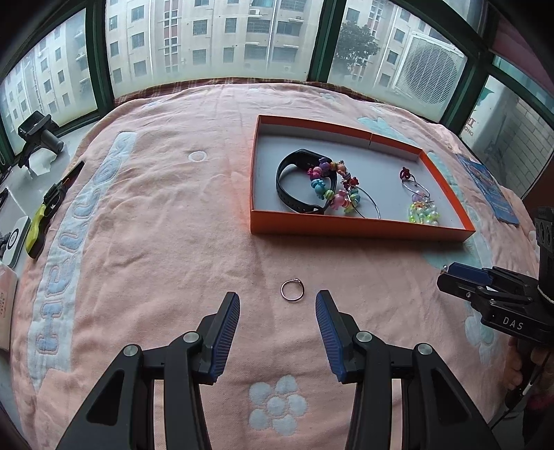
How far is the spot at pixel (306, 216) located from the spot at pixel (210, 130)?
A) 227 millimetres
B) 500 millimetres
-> A) 227 millimetres
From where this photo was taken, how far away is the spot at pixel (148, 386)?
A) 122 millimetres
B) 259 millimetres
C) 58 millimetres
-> C) 58 millimetres
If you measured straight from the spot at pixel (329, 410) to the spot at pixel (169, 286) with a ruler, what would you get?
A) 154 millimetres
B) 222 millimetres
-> A) 154 millimetres
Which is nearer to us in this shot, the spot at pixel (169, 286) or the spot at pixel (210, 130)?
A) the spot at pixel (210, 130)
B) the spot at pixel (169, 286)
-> B) the spot at pixel (169, 286)
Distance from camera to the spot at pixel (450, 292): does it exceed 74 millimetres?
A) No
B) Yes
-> B) Yes
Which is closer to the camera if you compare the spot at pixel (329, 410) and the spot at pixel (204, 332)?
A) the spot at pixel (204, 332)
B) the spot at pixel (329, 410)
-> A) the spot at pixel (204, 332)
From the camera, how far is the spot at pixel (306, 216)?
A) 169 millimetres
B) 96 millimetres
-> A) 169 millimetres
